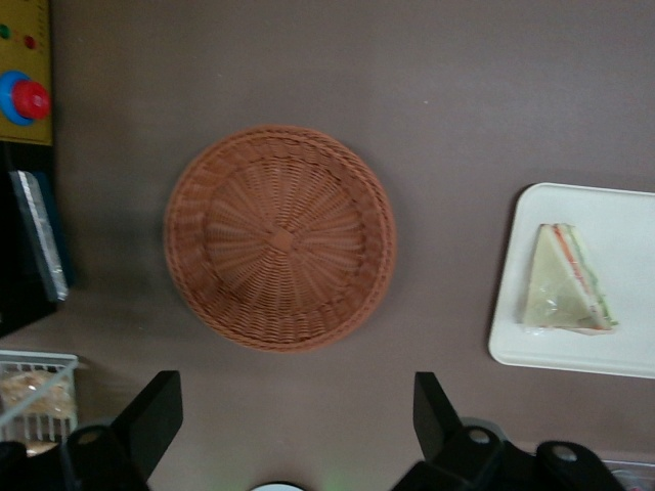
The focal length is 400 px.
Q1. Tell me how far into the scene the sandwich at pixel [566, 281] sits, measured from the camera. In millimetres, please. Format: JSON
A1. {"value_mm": 552}

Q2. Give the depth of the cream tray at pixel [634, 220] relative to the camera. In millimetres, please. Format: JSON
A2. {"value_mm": 530}

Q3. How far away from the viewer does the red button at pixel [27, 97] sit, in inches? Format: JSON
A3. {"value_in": 17.6}

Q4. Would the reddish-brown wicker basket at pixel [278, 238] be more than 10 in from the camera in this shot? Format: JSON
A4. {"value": true}

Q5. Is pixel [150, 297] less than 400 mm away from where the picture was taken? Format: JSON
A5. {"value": false}

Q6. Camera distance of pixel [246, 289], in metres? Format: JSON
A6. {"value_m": 0.560}

